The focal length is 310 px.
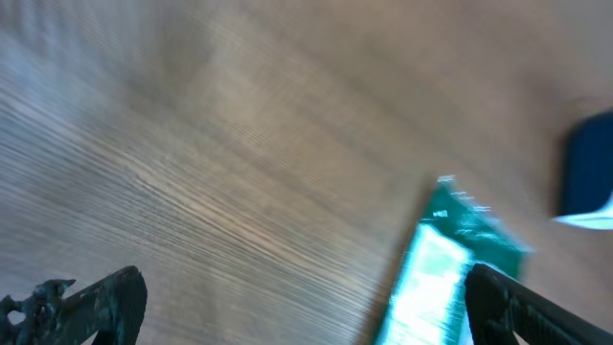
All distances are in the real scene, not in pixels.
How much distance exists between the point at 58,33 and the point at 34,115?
49mm

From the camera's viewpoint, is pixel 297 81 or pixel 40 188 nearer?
pixel 40 188

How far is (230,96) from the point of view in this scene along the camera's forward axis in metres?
0.21

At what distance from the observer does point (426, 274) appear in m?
0.25

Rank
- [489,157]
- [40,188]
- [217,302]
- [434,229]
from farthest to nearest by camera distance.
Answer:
[489,157] > [434,229] > [217,302] > [40,188]

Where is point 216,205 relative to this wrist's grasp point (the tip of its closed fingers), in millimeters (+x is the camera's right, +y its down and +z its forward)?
(-58, -13, 106)

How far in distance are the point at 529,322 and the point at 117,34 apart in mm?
233

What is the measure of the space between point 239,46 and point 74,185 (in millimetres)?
133

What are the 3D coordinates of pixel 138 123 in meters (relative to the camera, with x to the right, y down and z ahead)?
(-0.103, -0.030, 0.187)

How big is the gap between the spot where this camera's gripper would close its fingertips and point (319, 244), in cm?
13.3

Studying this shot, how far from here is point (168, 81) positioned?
19.5cm

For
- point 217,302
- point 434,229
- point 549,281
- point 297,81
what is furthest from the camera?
point 549,281

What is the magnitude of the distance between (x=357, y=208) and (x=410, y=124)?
89mm

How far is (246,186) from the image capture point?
209 millimetres

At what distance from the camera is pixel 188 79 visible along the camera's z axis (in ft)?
0.66

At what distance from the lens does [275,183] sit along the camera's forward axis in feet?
0.71

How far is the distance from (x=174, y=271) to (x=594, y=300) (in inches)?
17.71

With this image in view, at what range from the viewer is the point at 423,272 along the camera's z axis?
252 millimetres

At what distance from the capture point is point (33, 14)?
170 millimetres

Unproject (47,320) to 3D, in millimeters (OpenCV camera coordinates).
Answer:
(-53, 30, 62)

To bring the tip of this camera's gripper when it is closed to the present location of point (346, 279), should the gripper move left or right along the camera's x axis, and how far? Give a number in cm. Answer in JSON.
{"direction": "right", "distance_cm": 3.0}

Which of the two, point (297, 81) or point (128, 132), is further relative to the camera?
point (297, 81)

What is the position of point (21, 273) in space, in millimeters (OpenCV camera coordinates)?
(-150, 52, 161)

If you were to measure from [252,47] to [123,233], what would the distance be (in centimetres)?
14.6

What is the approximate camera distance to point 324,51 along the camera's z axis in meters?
0.24

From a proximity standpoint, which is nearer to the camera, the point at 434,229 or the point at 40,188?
the point at 40,188

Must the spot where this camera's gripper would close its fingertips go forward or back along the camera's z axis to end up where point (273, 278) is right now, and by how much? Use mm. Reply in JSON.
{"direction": "forward", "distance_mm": 117}
